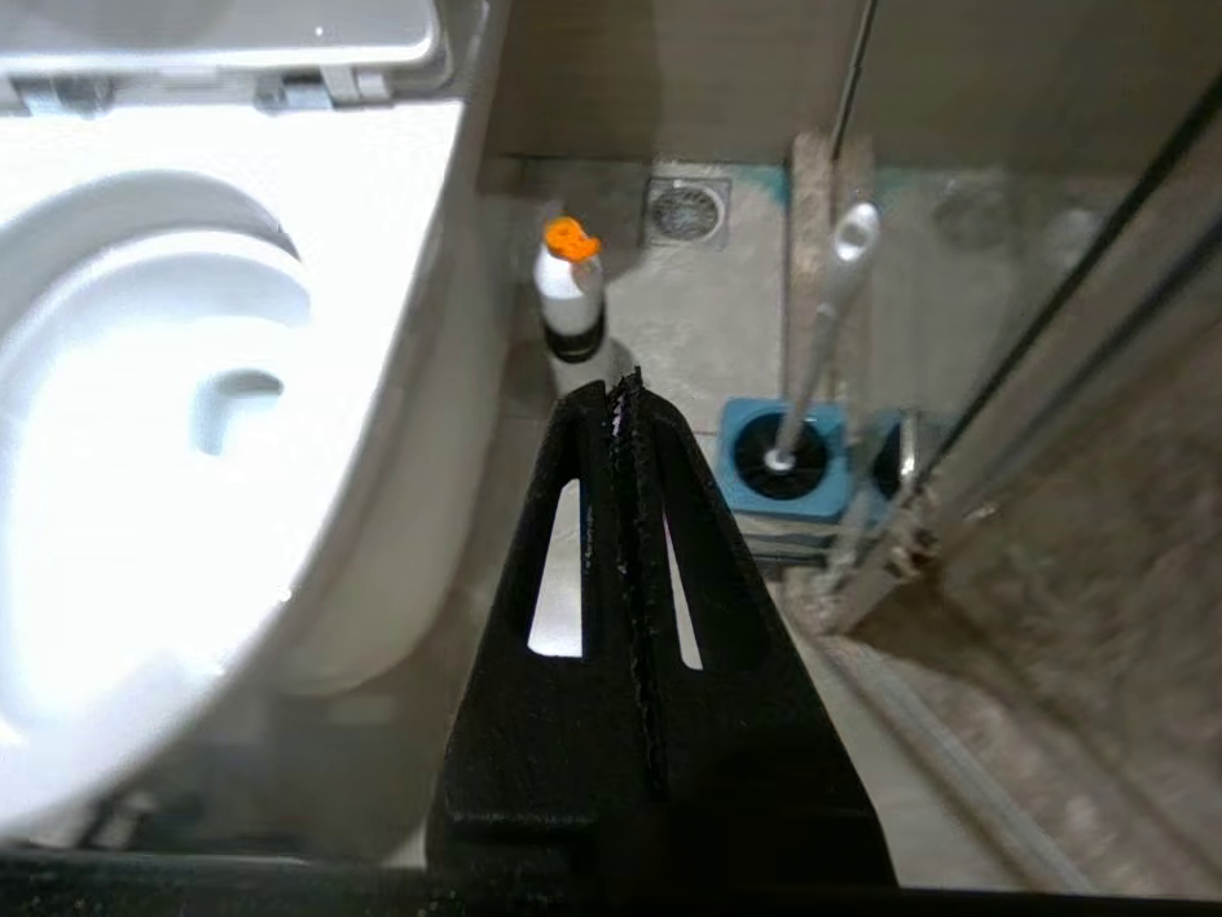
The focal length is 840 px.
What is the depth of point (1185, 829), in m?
0.63
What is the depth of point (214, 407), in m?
0.67
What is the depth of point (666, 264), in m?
0.90
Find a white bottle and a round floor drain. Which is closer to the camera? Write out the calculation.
White bottle: at (570, 264), depth: about 63.5 cm
Round floor drain: at (685, 209), depth: about 92.4 cm
Compare the depths: 63.5 < 92.4
Closer to the camera: white bottle
